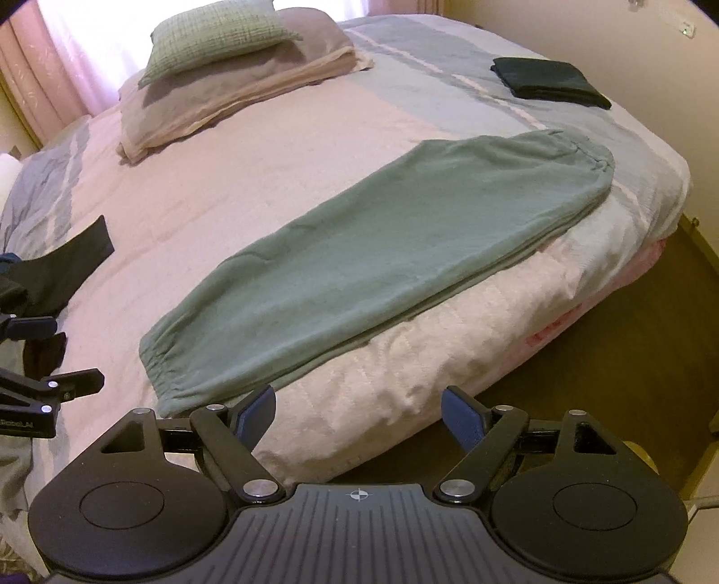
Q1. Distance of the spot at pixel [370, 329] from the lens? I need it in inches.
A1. 15.4 in

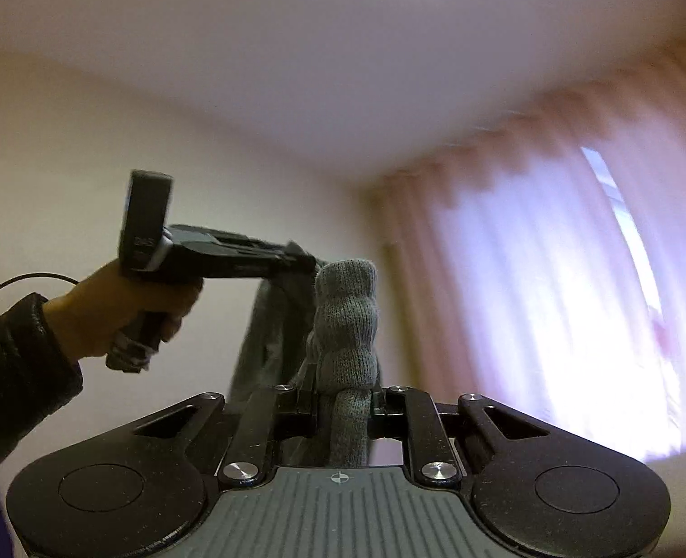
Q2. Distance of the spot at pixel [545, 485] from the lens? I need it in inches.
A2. 1.8 in

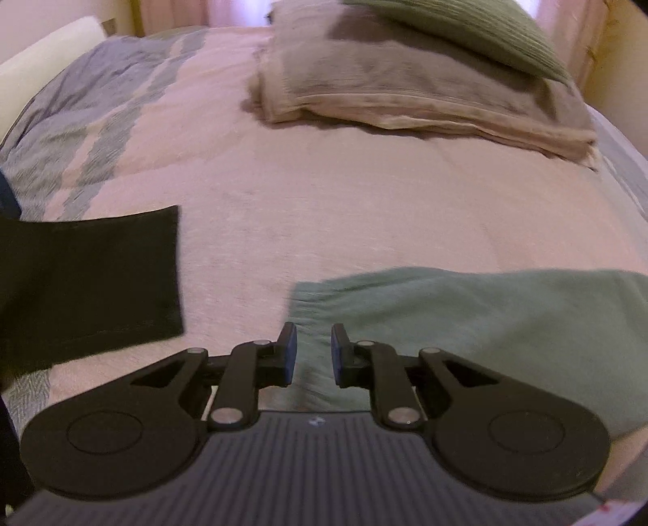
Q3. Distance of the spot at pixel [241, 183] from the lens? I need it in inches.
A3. 11.8 in

